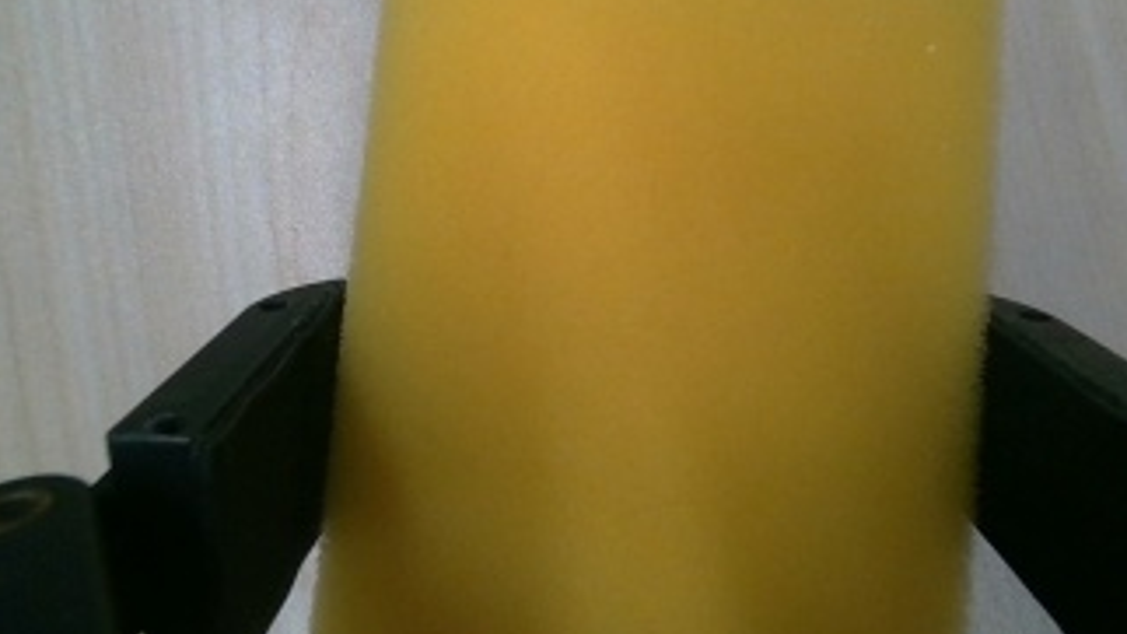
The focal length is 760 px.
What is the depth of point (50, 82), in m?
0.123
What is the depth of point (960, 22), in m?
0.078
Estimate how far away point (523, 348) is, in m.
0.070
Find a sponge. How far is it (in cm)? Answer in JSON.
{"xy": [649, 502], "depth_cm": 7.0}
